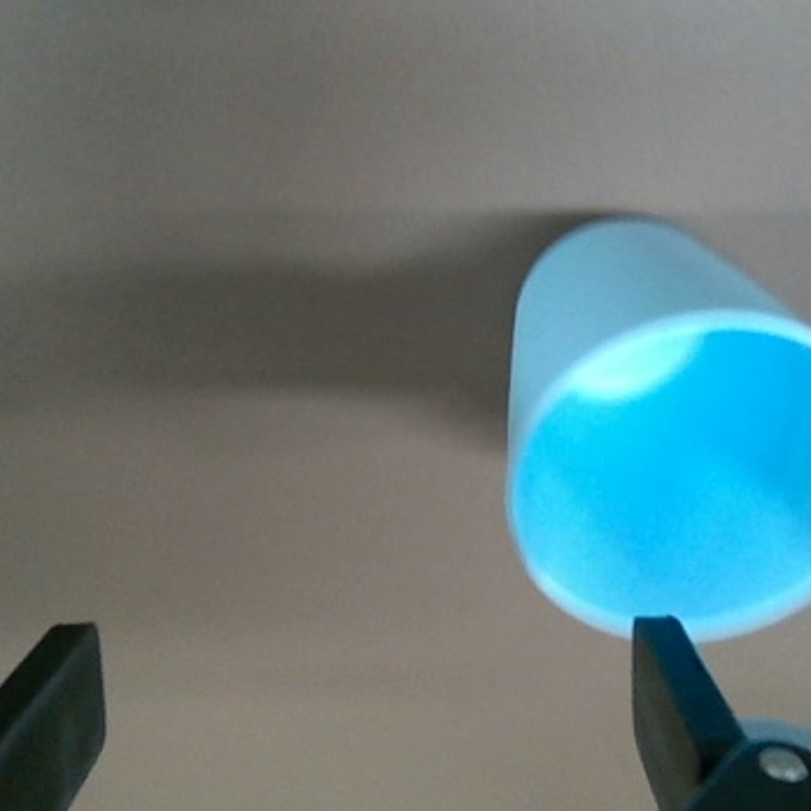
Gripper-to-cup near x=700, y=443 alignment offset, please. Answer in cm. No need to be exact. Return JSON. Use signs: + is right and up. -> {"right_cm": 8, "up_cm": 1}
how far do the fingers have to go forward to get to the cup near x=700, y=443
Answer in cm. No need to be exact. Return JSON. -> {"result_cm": 8}
